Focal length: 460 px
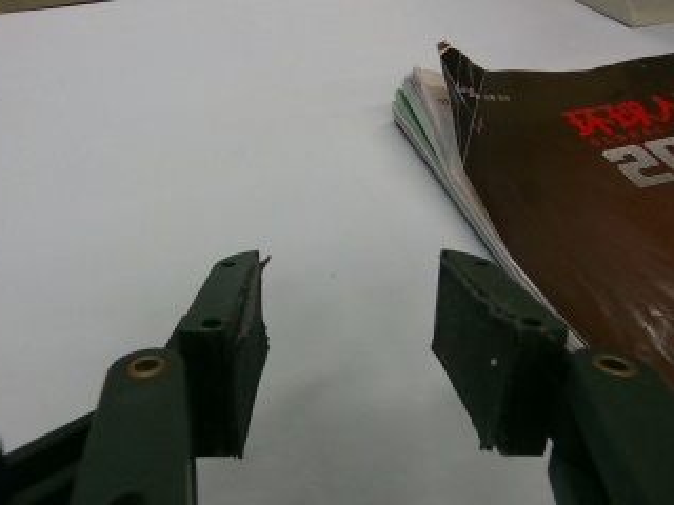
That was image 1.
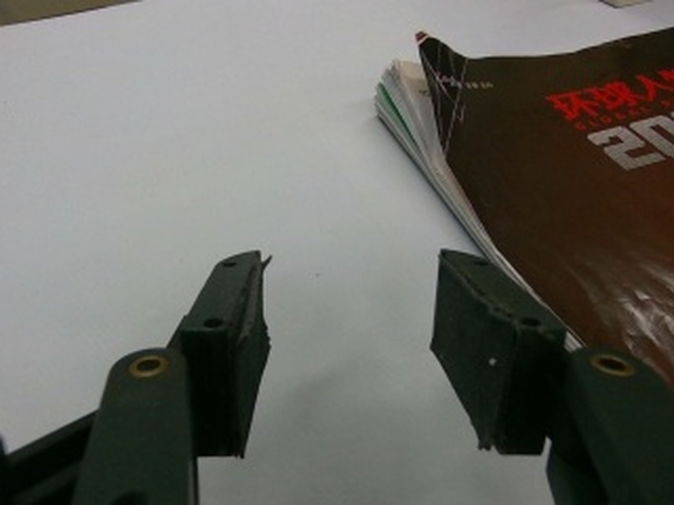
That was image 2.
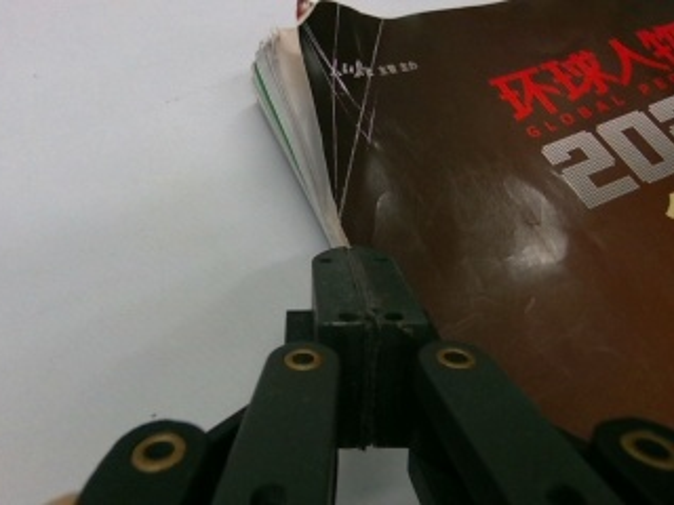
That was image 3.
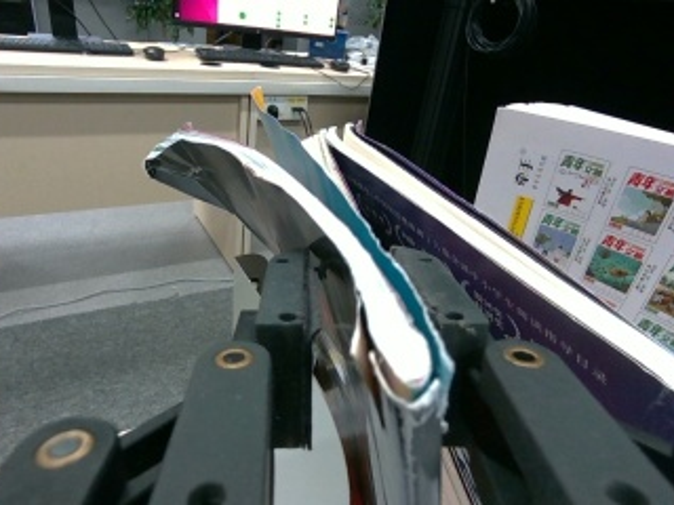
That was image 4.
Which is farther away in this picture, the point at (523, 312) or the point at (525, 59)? The point at (525, 59)
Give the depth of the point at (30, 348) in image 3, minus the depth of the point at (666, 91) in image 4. -81.5 centimeters
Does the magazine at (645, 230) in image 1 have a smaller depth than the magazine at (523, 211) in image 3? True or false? False
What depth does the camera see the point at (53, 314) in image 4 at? 140.1 centimeters
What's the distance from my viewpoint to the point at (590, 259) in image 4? 26.7 centimeters
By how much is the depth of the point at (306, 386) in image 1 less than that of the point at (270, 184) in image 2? 5.8 centimeters
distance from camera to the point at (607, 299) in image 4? 26.7 centimeters
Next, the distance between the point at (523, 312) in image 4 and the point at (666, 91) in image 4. 105.1 centimeters
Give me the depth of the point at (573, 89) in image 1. 22.0 centimeters
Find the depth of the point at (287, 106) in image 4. 149.1 centimeters
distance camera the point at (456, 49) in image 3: 14.5 centimeters
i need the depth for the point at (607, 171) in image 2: 17.4 centimeters
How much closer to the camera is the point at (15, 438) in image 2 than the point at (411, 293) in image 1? 4.0 centimeters
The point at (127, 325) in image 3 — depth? 11.0 centimeters
